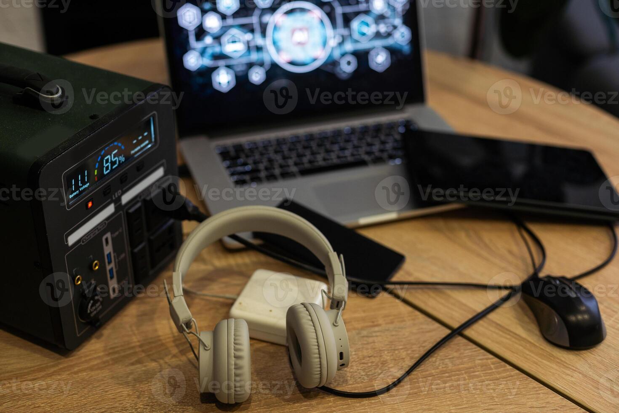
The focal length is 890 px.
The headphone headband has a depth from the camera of 0.860 m.
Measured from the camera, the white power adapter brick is 0.872 m away.
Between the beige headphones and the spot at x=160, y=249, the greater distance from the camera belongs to the spot at x=160, y=249.
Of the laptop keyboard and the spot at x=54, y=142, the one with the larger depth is the laptop keyboard.
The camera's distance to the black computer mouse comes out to 0.861 m.
